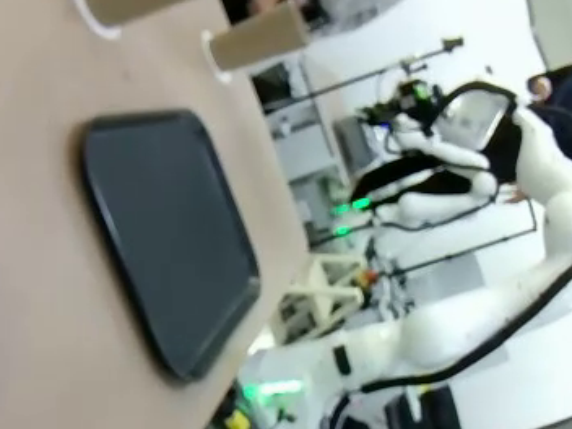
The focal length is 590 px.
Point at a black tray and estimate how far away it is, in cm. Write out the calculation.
Pixel: (169, 218)
Endpoints: (128, 116), (220, 351)
Size in the image = √((220 - 128)² + (351 - 116)²) = 252 px
True size ≈ 26.2 cm
Distance from the camera = focal length · true size / size in the image = 590 · 26.2 / 252 = 61.3 cm
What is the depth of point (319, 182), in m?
2.49
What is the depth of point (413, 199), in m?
2.36
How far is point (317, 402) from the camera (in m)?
1.09
